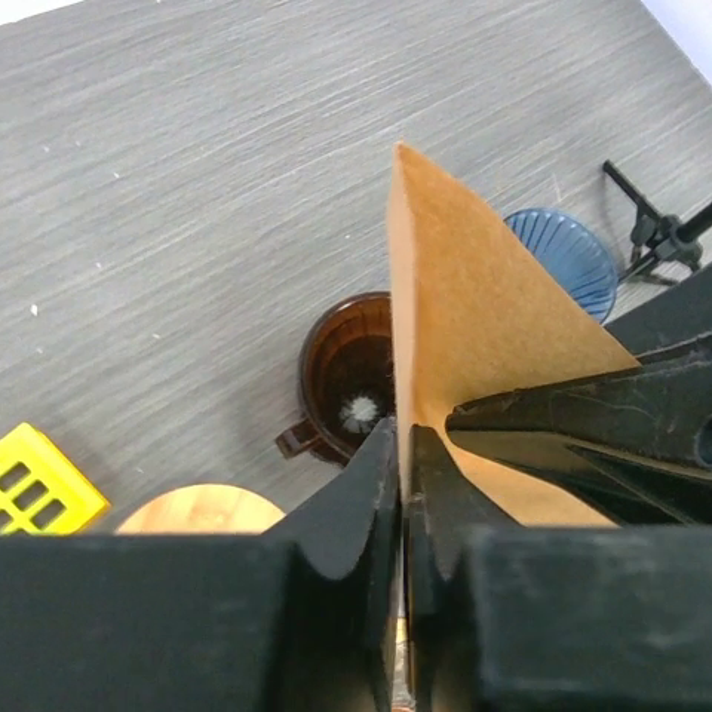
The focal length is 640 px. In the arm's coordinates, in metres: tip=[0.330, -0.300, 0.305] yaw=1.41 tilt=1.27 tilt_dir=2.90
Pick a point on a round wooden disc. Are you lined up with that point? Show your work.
Round wooden disc: at (203, 508)
Where the gripper would land if it went straight down: (292, 550)
Error right in the image ≈ -0.055 m
Error up in the image ≈ 0.020 m
Image right, in the arm's axes = (cos(yaw), sin(yaw)) = (cos(1.41), sin(1.41)) = (0.160, 0.987)
Image up, in the arm's axes = (-sin(yaw), cos(yaw)) = (-0.987, 0.160)
Move = error right × image right + error up × image up = -0.055 × (0.160, 0.987) + 0.020 × (-0.987, 0.160) = (-0.029, -0.051) m
Target = tip + move = (0.330, -0.300) + (-0.029, -0.051) = (0.301, -0.351) m
Distance to move = √((-0.029)² + (-0.051)²) = 0.059 m
Lined up (within 0.02 m)? 0.059 ≥ 0.02, so no
